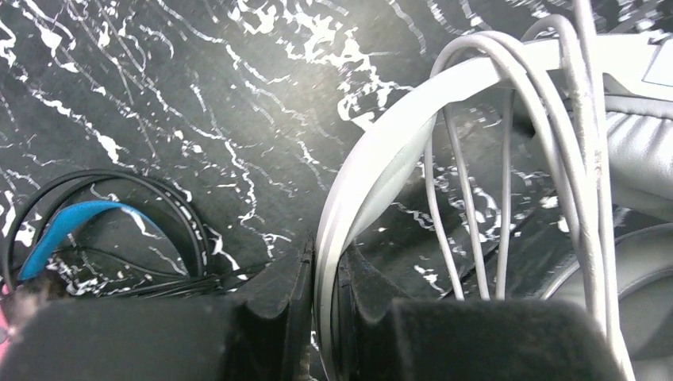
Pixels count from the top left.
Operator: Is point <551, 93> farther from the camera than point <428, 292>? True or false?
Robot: false
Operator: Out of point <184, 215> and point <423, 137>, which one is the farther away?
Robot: point <184, 215>
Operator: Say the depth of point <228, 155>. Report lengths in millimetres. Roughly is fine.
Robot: 334 millimeters
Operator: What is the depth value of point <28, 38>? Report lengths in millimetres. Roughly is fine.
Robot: 315 millimeters
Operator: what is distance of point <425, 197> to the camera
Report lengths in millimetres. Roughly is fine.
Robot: 344 millimeters
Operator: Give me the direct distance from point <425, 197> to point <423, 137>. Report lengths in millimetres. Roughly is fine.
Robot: 242 millimeters
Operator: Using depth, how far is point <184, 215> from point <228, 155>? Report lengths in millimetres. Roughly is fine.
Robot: 72 millimeters
